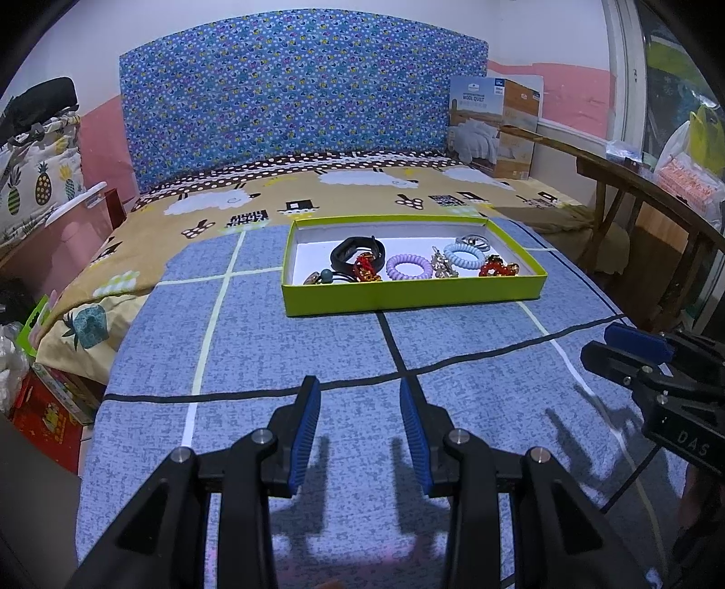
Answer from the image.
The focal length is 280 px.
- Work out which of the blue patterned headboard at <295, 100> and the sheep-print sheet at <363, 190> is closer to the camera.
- Pretty sure it's the sheep-print sheet.
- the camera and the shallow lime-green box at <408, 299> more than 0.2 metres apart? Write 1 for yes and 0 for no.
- 1
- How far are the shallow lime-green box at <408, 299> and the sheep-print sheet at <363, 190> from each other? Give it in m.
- That's roughly 0.653 metres.
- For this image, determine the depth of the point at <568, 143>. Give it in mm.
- Roughly 885 millimetres from the viewpoint.
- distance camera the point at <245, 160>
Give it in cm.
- The point at <245, 160> sits about 112.2 centimetres away.
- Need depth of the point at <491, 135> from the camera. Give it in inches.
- Approximately 39.4 inches.
